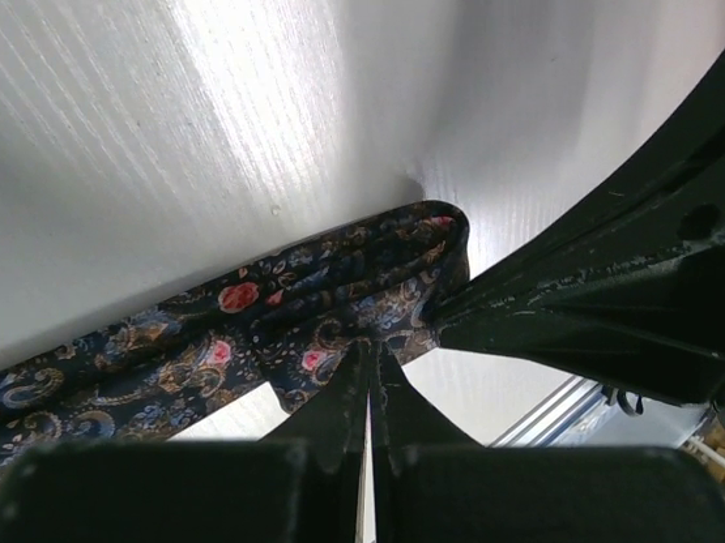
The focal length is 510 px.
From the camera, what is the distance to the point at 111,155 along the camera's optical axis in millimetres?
111

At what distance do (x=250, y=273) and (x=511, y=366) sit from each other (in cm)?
19.7

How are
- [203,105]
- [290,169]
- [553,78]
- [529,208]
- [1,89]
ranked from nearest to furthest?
1. [1,89]
2. [203,105]
3. [290,169]
4. [553,78]
5. [529,208]

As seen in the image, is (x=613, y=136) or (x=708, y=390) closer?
(x=708, y=390)

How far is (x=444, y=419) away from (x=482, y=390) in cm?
20.6

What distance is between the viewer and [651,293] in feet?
0.45

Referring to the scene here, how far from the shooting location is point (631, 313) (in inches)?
5.61

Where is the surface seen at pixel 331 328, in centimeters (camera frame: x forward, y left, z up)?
(14.6, 0.9, -1.6)

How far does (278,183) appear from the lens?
0.14m

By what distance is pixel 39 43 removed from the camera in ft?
0.31

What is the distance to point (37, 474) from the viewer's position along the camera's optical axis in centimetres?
3.3

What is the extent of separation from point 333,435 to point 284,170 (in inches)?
3.13

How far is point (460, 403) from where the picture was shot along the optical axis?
0.28 m

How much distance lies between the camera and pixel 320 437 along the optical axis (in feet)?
0.26

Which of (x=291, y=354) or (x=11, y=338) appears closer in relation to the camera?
(x=11, y=338)

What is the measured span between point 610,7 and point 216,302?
16.9 centimetres

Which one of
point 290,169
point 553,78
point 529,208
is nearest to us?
point 290,169

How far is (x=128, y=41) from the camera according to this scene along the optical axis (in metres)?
0.10

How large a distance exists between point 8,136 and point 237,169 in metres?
0.05

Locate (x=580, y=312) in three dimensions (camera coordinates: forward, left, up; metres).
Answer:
(0.146, -0.063, -0.012)

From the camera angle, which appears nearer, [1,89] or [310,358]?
[1,89]

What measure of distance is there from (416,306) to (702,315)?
0.08 meters

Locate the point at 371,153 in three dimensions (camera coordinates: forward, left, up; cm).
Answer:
(15.3, -0.3, 3.5)
